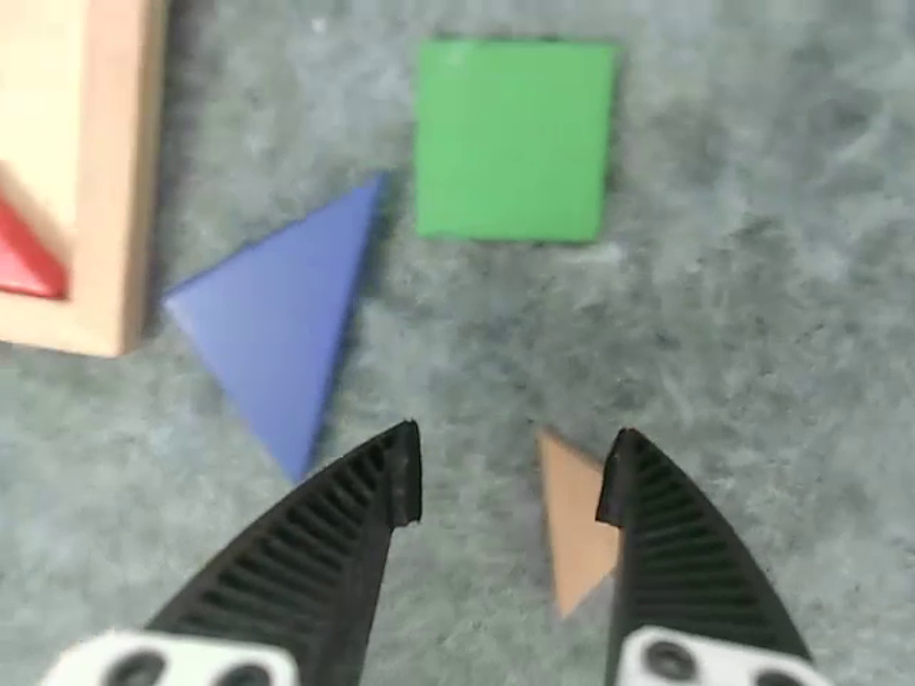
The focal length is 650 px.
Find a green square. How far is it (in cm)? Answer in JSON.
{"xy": [512, 129], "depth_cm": 12.4}
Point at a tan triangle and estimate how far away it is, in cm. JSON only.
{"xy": [586, 543], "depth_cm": 15.4}
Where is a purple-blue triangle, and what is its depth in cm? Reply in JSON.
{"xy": [265, 315], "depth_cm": 13.4}
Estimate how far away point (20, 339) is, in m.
0.130
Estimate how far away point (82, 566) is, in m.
0.151
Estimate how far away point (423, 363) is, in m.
0.141
